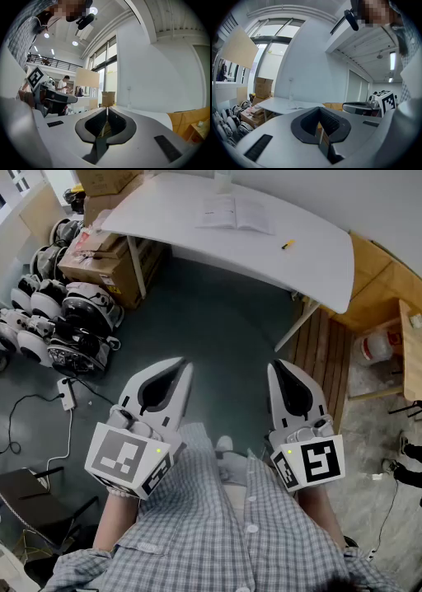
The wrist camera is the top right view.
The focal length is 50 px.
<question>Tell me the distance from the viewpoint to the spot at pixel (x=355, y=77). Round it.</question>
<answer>2.4 m</answer>
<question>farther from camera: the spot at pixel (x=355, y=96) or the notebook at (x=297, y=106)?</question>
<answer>the spot at pixel (x=355, y=96)</answer>
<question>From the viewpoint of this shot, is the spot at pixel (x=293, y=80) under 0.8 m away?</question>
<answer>no</answer>
